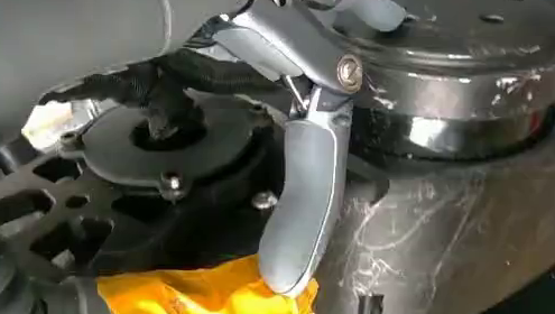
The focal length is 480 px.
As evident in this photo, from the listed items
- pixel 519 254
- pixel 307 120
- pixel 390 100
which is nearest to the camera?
pixel 307 120

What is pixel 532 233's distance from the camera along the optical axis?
20.5cm

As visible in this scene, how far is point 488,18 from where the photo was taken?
0.171m

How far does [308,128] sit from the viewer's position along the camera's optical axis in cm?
12.3

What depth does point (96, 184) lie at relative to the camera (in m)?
0.156

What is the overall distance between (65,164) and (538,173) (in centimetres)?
17.5

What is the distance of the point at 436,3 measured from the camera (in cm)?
18.1

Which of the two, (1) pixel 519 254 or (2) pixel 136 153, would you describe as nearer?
(2) pixel 136 153

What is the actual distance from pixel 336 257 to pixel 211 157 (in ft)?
0.198

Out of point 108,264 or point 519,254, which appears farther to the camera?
point 519,254

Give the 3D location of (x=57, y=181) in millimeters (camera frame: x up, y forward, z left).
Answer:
(-8, 162, 70)

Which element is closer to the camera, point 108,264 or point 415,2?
point 108,264

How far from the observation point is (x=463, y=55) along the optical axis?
0.153 meters

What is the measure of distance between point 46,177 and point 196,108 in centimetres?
5.4

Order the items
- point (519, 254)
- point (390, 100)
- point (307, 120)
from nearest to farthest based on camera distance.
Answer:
point (307, 120) < point (390, 100) < point (519, 254)

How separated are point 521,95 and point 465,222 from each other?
52 mm

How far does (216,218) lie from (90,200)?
0.038 m

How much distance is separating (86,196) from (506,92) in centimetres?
13.8

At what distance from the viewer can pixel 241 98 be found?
0.189 m

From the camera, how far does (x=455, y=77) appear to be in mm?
151

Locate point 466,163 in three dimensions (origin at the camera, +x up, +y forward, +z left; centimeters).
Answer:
(-0.2, 17.0, -6.9)

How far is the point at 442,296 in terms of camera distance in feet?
0.653

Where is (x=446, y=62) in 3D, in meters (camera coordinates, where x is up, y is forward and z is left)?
(0.031, 0.154, -0.056)
